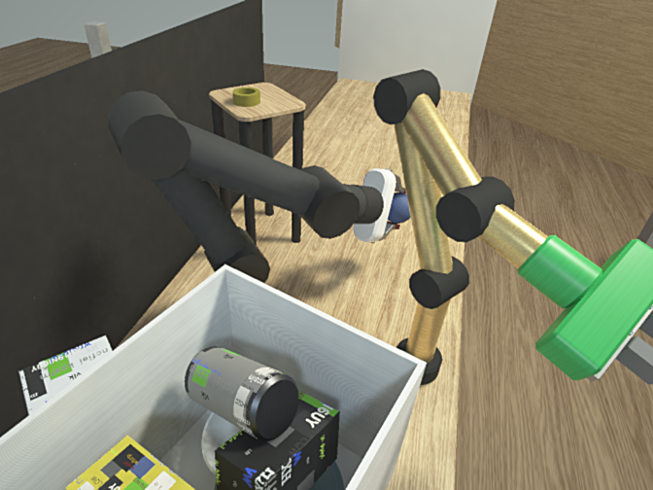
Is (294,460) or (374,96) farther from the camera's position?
(374,96)

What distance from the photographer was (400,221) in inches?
32.05

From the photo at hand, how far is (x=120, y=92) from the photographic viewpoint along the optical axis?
110.4 centimetres

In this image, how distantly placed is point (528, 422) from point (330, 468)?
3.902 ft

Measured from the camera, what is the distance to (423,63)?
5.886 feet

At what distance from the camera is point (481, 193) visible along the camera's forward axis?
45.0 centimetres

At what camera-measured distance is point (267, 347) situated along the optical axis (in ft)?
1.896

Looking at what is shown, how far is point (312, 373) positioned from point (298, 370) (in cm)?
2.2

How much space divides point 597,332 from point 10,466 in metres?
0.509

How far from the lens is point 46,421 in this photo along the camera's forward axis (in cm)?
38.2

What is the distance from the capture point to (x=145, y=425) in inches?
20.10

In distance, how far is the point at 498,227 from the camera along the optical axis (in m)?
0.447

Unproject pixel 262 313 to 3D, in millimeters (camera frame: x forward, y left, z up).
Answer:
(545, 78, -84)

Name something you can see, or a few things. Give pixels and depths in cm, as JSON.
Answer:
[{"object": "ball", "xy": [398, 208], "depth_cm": 79.9}, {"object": "can", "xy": [243, 392], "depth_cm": 43.2}, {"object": "box", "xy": [283, 453], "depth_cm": 43.2}]

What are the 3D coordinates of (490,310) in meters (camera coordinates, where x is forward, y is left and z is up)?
(1.920, -0.681, -0.274)

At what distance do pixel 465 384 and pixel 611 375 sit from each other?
1.788 feet

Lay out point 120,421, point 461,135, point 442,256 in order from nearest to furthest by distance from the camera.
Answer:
1. point 120,421
2. point 442,256
3. point 461,135

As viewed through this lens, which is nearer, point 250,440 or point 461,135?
point 250,440
